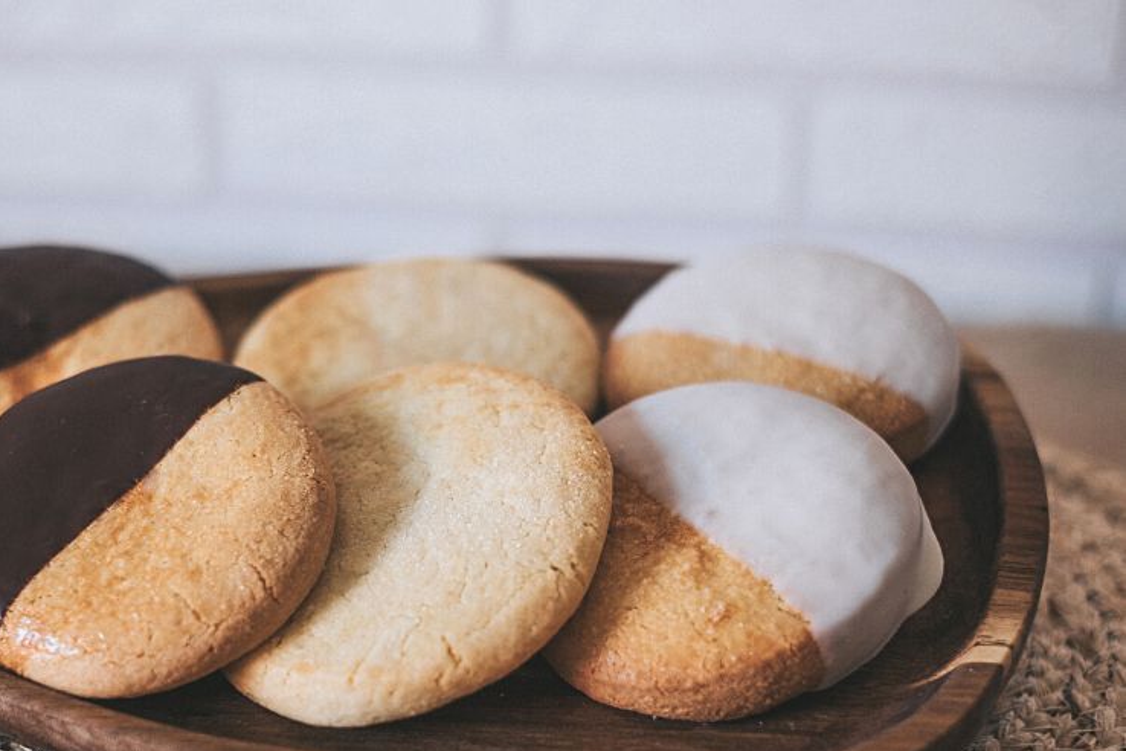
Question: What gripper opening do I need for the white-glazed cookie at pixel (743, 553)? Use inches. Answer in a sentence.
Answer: A gripper closing on the white-glazed cookie at pixel (743, 553) needs an opening of about 3.1 inches.

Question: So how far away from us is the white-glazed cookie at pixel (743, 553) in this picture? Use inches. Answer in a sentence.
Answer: In this image, the depth of the white-glazed cookie at pixel (743, 553) is roughly 15.9 inches.

